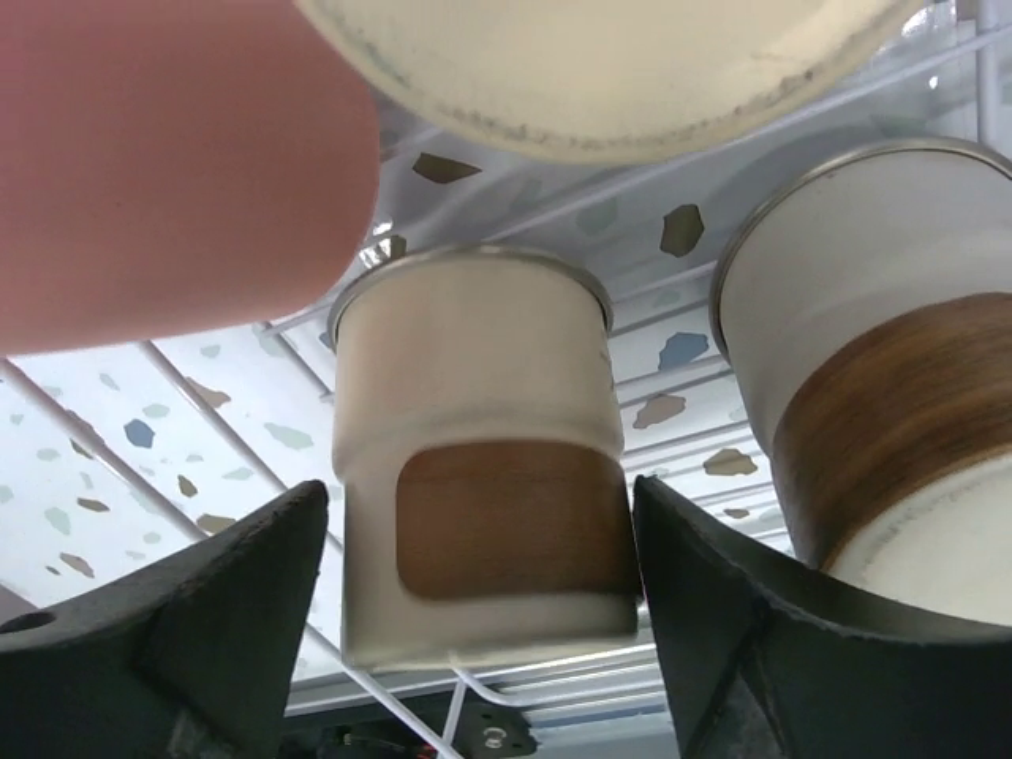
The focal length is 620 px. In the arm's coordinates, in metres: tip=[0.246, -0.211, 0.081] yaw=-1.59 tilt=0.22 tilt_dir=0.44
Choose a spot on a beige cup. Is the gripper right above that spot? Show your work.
Beige cup: pixel (490, 554)
Going straight down, the gripper lands at: (482, 486)
Error right in the image: about 0.006 m
Error up in the image: about 0.018 m (measured in the arm's xy plane; from this camera angle, the point appears below the landing spot)
Image right, in the arm's axes = (cos(yaw), sin(yaw)) = (cos(-1.59), sin(-1.59)) = (-0.019, -1.000)
Image up, in the arm's axes = (-sin(yaw), cos(yaw)) = (1.000, -0.019)
Move = error right * image right + error up * image up = 0.006 * (-0.019, -1.000) + 0.018 * (1.000, -0.019) = (0.018, -0.006) m
New position = tip + move = (0.246, -0.211) + (0.018, -0.006) = (0.264, -0.217) m
Distance to move = sqrt(0.018^2 + (-0.006)^2) = 0.019 m
Lined up (within 0.02 m)? 0.019 < 0.02, so yes
